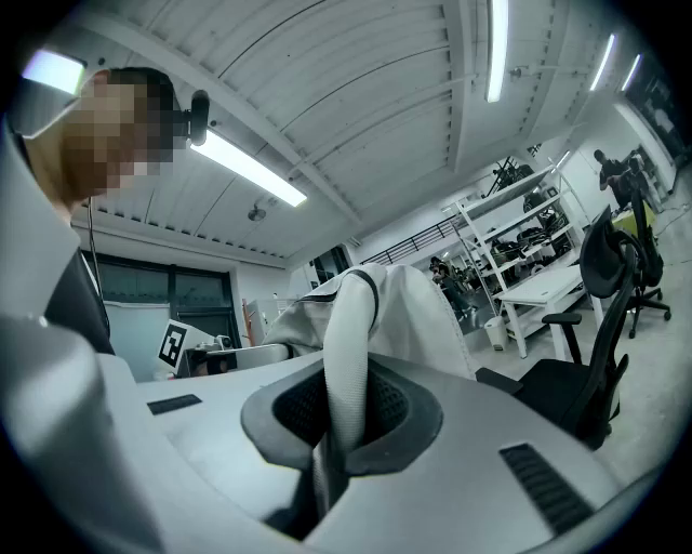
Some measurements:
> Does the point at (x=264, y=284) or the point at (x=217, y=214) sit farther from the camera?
The point at (x=264, y=284)
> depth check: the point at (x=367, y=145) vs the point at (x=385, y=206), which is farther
The point at (x=385, y=206)
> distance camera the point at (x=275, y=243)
About 290 cm
